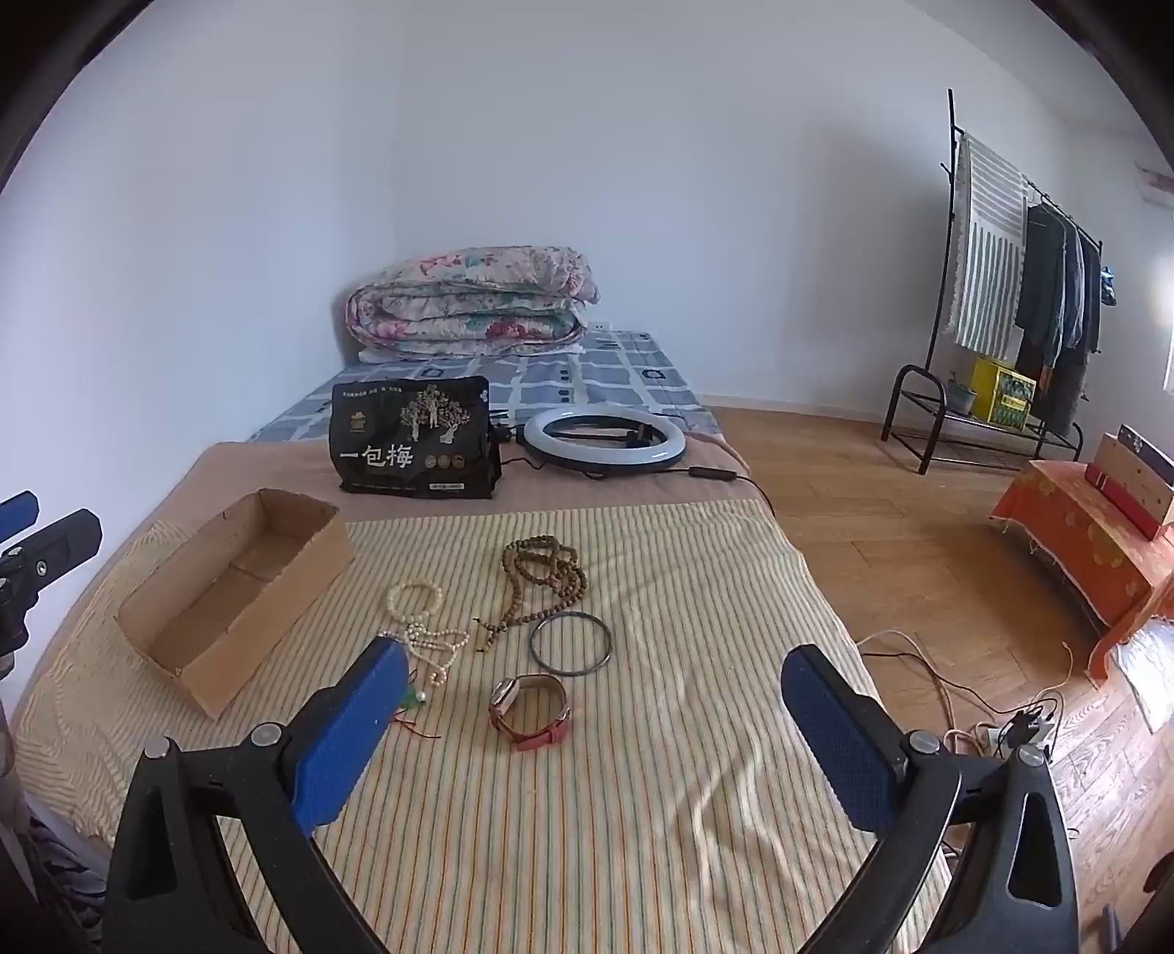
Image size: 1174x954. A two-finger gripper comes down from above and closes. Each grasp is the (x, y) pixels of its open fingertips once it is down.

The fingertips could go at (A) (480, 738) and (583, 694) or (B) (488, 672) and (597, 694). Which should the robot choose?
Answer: A

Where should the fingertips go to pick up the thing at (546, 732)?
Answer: [[477, 717], [583, 705]]

